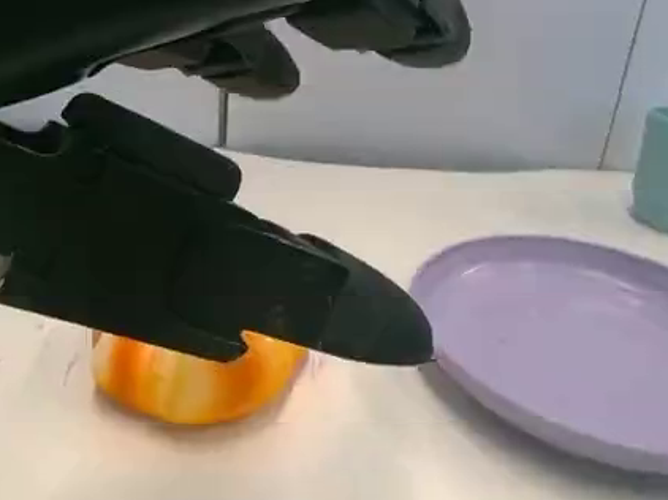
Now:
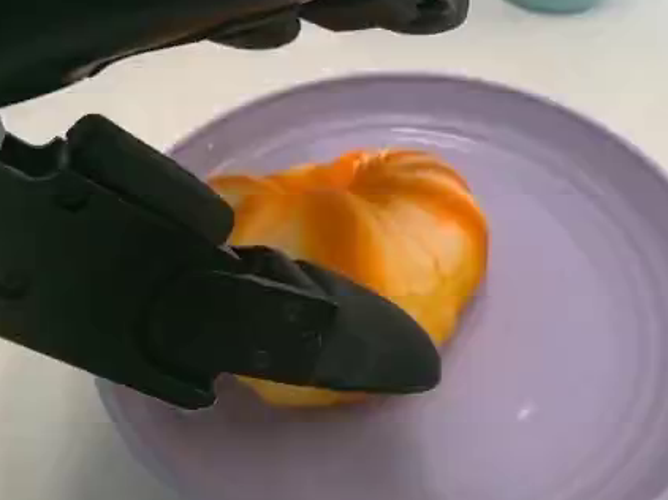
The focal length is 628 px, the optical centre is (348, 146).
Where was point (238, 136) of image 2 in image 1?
[468, 260]
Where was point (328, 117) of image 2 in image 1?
[523, 263]
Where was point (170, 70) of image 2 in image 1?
[397, 220]
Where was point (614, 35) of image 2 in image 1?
out of view
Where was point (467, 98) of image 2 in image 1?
[619, 268]
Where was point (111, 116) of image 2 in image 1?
[364, 239]
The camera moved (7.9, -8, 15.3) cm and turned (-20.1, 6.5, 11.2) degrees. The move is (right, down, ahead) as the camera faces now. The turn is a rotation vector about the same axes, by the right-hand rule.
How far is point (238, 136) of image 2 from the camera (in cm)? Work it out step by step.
In image 1: (468, 260)
Lens distortion: small
Corrected for the turn = (468, 260) rotated by (20.1, -6.5, -11.2) degrees = (393, 20)
Shift in x = 393 - 238 = 155 px
Pixels from centre = 393 - 348 = 45 px
Depth = (focal length * move right - pixels from centre * move ahead) / shift = (628 * 7.9 - 45 * 15.3) / 155 = (4961.2 - 688.5) / 155 = 4272.7 / 155 = 27.6 cm
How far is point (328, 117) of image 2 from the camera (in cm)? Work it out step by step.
In image 1: (523, 263)
Lens distortion: small
Corrected for the turn = (523, 263) rotated by (20.1, -6.5, -11.2) degrees = (446, 13)
Shift in x = 446 - 328 = 118 px
Pixels from centre = 446 - 348 = 98 px
Depth = (focal length * move right - pixels from centre * move ahead) / shift = (628 * 7.9 - 98 * 15.3) / 118 = (4961.2 - 1499.4) / 118 = 3461.8 / 118 = 29.3 cm
